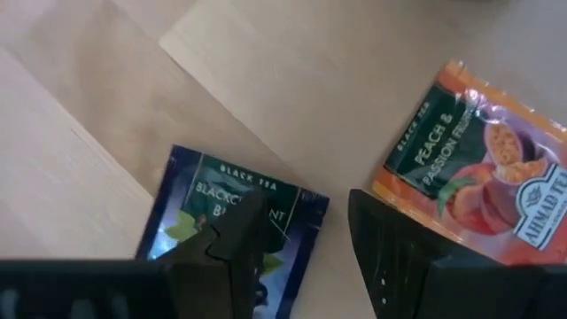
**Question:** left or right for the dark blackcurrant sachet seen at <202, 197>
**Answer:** The dark blackcurrant sachet seen at <202, 197>? left.

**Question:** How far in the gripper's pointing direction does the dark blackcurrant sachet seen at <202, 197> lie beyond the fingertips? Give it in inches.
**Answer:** Around 0.3in to go.

